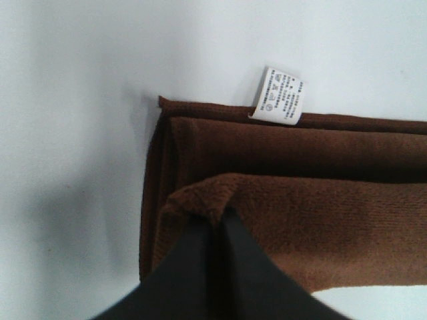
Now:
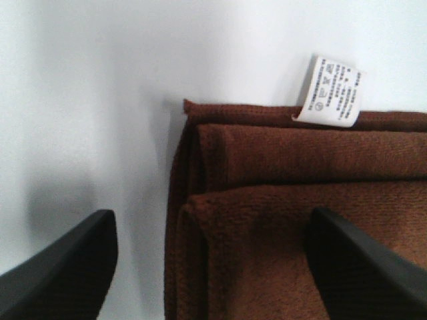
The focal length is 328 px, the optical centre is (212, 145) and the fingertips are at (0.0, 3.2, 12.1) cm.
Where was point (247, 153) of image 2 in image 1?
[210, 141]
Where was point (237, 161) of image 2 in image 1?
[202, 146]
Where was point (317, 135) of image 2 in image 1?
[267, 129]
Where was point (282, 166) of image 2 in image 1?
[239, 151]
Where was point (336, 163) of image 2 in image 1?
[283, 150]
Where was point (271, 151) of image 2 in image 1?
[229, 140]
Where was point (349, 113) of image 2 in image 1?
[293, 113]
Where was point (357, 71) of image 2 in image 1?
[300, 80]
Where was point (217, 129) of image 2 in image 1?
[186, 121]
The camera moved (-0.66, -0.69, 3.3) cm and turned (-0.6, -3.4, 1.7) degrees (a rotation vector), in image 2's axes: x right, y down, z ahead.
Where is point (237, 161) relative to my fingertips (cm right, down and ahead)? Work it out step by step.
In image 1: (202, 146)
Lens distortion: small
Corrected for the turn = (202, 146) rotated by (0.6, 3.4, -1.7) degrees = (221, 143)
Shift in y = 143 - 161 = -18 px
Pixels from centre = 143 - 145 = -2 px
Depth = (focal length * move down - pixels from centre * move ahead) / shift = (328 * (-0.69) - (-2) * 3.3) / (-18) = (-226.32 - (-6.6)) / (-18) = -219.72 / (-18) = 12.2 cm
Right of the camera = (x - centre x) * depth / focal length = (237 - 212) * 12.2 / 328 = 0.9 cm
Down from the camera = (y - centre y) * depth / focal length = (161 - 145) * 12.2 / 328 = 0.6 cm
From the fingertips = (right, down, depth) - fingertips = (0.9, 0.6, 12.2) - (0.0, 3.2, 12.1) = (0.9, -2.6, 0.1) cm
Between the fingers? no
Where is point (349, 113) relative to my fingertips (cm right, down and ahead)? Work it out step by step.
In image 1: (293, 113)
Lens distortion: small
Corrected for the turn = (293, 113) rotated by (0.6, 3.4, -1.7) degrees = (313, 106)
Shift in x = 313 - 349 = -36 px
Pixels from centre = 313 - 212 = 101 px
Depth = (focal length * move right - pixels from centre * move ahead) / shift = (328 * (-0.66) - 101 * 3.3) / (-36) = (-216.48 - 333.3) / (-36) = -549.78 / (-36) = 15.3 cm
Right of the camera = (x - centre x) * depth / focal length = (349 - 212) * 15.3 / 328 = 6.4 cm
Down from the camera = (y - centre y) * depth / focal length = (113 - 145) * 15.3 / 328 = -1.5 cm
From the fingertips = (right, down, depth) - fingertips = (6.4, -1.5, 15.3) - (0.0, 3.2, 12.1) = (6.4, -4.7, 3.2) cm
Between the fingers? no
